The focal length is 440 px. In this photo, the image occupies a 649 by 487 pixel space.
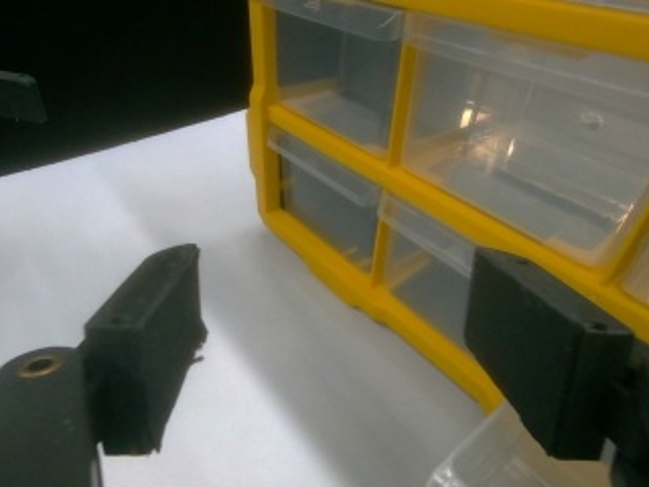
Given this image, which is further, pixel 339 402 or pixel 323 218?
pixel 323 218

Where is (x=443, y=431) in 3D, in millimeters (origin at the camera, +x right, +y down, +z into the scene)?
(68, 108, 259)

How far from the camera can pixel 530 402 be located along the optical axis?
8.2 centimetres

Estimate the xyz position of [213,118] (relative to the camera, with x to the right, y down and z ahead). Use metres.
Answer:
(-0.149, -0.167, 0.582)

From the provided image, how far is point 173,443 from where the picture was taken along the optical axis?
244 millimetres

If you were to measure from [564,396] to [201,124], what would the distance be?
1.841 feet

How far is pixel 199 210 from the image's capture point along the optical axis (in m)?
0.420

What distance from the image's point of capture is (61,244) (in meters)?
0.373

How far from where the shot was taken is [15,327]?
0.301 m

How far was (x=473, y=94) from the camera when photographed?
207 millimetres

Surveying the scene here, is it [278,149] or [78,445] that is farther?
[278,149]

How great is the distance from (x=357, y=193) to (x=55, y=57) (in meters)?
0.377

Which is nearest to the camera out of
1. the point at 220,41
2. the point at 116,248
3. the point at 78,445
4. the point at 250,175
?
the point at 78,445

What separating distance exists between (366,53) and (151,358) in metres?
0.223

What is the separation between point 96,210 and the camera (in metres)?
0.413

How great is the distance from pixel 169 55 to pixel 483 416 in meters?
0.491

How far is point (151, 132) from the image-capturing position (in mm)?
542

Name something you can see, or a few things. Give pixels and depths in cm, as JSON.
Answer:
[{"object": "pulled-out drawer", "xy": [481, 457], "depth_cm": 16.2}]
